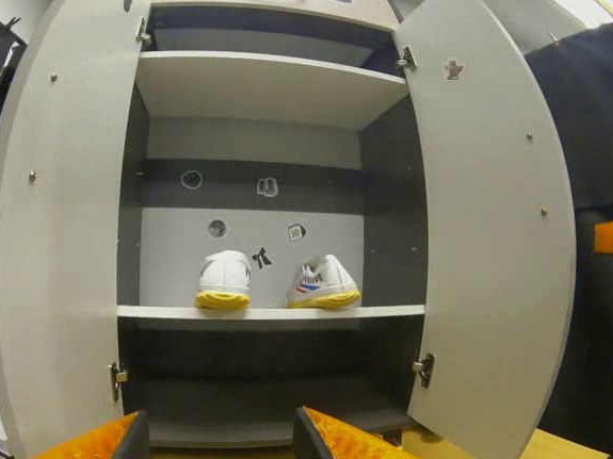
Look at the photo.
The spot at <477, 339> sits 36.0 centimeters from the camera.
Checking the spot at <82, 91> against the spot at <488, 164>, the one with less depth is the spot at <82, 91>.
The z-distance from the camera to the spot at <144, 163> is 63.0 centimeters.
The straight-line distance between the spot at <82, 91> and the spot at <372, 209> is 59.4 centimeters.
From the viewpoint of this photo, the spot at <372, 209> is 72.2 centimeters away.
The spot at <394, 49> is at a depth of 55.7 centimeters.
A straight line from the spot at <144, 163> to the spot at <477, 339> would be 67.4 centimeters long.
